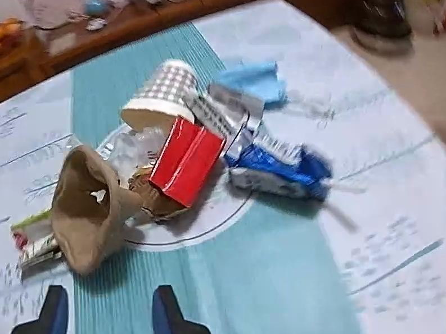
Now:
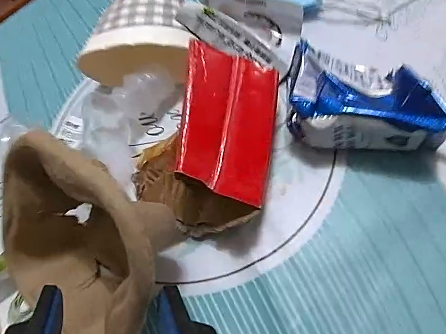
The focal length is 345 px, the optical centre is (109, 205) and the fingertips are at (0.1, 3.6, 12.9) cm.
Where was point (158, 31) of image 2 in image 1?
[169, 105]
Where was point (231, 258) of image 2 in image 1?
[172, 236]
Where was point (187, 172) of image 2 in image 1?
[153, 181]
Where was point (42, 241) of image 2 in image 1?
[74, 206]
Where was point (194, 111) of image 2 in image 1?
[166, 153]
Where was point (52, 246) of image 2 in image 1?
[78, 210]
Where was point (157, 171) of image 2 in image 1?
[145, 181]
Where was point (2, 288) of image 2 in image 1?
[43, 230]
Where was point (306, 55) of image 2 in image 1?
[241, 132]
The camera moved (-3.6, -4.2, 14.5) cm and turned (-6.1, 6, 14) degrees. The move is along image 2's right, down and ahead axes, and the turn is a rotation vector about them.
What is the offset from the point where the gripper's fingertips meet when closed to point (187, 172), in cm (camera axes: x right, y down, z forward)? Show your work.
In image 1: (153, 181)
Lens distortion: small
Without the rotation = (153, 181) rotated by (6.1, -6, -14) degrees = (106, 139)
Parallax in x = 106 − 187 = -81 px
Pixels from centre = 106 − 109 = -3 px
Depth = (focal length × move right − pixels from centre × move ahead) / parallax = (345 × (-3.6) − (-3) × 14.5) / (-81) = (-1242 − (-43.5)) / (-81) = -1198.5 / (-81) = 14.8 cm
Right of the camera = (x − centre x) × depth / focal length = (187 − 109) × 14.8 / 345 = 3.3 cm
Down from the camera = (y − centre y) × depth / focal length = (172 − 205) × 14.8 / 345 = -1.4 cm
From the fingertips = (right, down, depth) − fingertips = (3.3, -1.4, 14.8) − (0.1, 3.6, 12.9) = (3.2, -5.0, 1.9) cm
Between the fingers? no
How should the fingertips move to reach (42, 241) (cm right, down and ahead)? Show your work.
In image 1: (74, 206)
Lens distortion: small
Without the rotation = (74, 206) rotated by (6.1, -6, -14) degrees = (34, 182)
Parallax in y = 182 − 241 = -59 px
Pixels from centre = 182 − 205 = -23 px
Depth = (focal length × move down − pixels from centre × move ahead) / parallax = (345 × (-4.2) − (-23) × 14.5) / (-59) = (-1449 − (-333.5)) / (-59) = -1115.5 / (-59) = 18.9 cm
Right of the camera = (x − centre x) × depth / focal length = (42 − 109) × 18.9 / 345 = -3.7 cm
Down from the camera = (y − centre y) × depth / focal length = (241 − 205) × 18.9 / 345 = 2.0 cm
From the fingertips = (right, down, depth) − fingertips = (-3.7, 2.0, 18.9) − (0.1, 3.6, 12.9) = (-3.8, -1.6, 6.0) cm
Between the fingers? no
